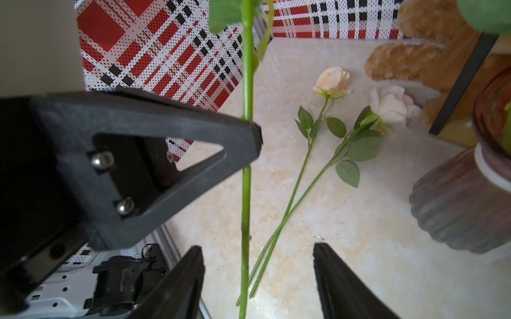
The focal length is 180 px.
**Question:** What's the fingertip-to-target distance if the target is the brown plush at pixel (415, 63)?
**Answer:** around 399 mm

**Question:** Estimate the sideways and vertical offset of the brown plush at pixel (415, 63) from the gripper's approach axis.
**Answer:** 270 mm to the right, 84 mm up

